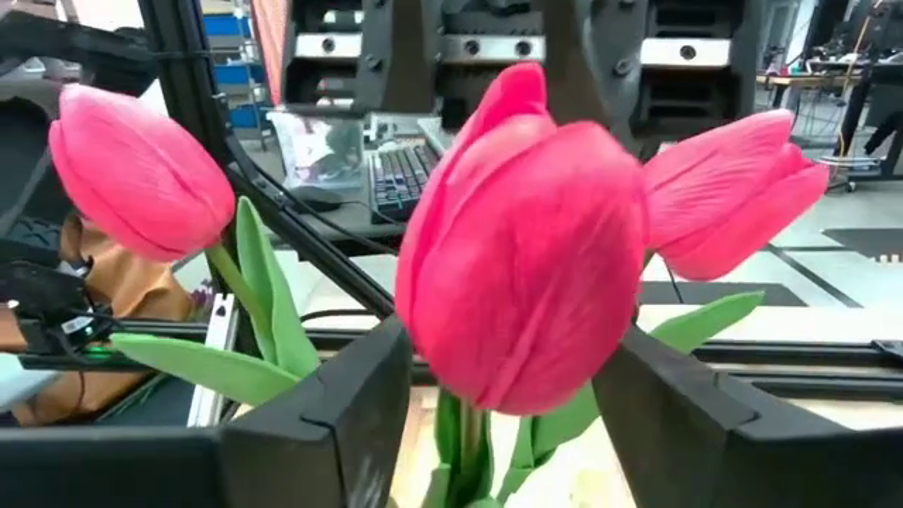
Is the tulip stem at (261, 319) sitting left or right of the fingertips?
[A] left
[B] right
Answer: A
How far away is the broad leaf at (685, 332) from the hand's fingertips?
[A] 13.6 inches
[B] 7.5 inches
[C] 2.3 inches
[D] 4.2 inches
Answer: C
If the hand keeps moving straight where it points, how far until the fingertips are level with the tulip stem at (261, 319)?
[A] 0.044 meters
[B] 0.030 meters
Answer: B
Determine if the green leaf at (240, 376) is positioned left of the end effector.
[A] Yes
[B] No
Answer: A
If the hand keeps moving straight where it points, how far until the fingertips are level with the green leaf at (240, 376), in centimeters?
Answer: 0.9 centimeters.
